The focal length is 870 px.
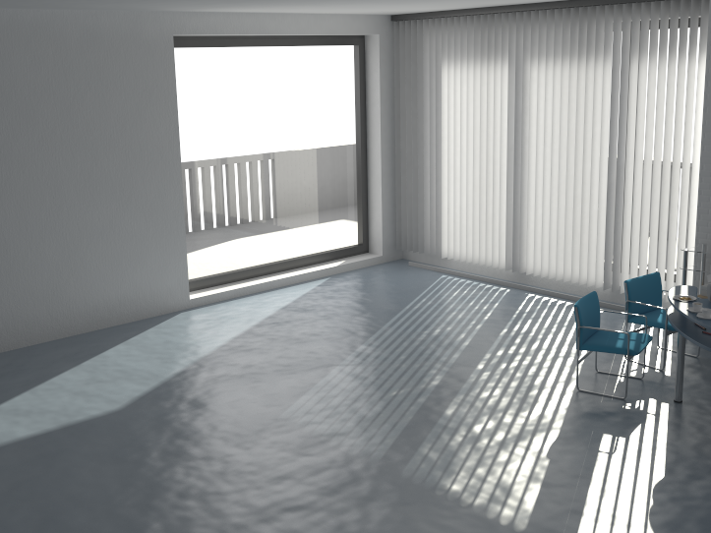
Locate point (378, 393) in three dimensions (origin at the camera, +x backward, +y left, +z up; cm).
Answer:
(-710, -18, -103)

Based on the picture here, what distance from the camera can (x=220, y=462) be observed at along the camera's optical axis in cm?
592

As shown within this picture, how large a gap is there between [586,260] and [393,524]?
17.6 feet

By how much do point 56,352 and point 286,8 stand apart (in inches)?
165

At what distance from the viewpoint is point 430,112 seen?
10.8 metres

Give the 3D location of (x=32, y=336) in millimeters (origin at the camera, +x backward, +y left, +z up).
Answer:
(-8470, 3168, -691)

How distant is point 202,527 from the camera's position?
16.7ft

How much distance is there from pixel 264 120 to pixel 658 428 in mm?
5915

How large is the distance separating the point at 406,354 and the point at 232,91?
392cm

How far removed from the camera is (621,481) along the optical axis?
18.4 ft

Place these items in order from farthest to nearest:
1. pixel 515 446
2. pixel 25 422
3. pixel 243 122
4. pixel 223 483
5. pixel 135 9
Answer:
pixel 243 122
pixel 135 9
pixel 25 422
pixel 515 446
pixel 223 483

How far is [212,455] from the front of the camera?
6031 mm

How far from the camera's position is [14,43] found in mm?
7899

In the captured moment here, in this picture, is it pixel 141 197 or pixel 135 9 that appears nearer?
pixel 135 9

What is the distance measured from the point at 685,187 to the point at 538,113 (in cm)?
183

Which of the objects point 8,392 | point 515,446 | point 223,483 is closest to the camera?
point 223,483

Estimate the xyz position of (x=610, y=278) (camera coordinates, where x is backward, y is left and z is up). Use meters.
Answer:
(-9.50, -2.74, -0.13)

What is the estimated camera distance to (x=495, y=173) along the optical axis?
33.8 feet

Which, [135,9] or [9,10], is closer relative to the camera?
[9,10]

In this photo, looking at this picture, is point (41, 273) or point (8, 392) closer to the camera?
point (8, 392)

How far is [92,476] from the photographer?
5.75 meters

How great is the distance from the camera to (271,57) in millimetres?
10298

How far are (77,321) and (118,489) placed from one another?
3560 millimetres
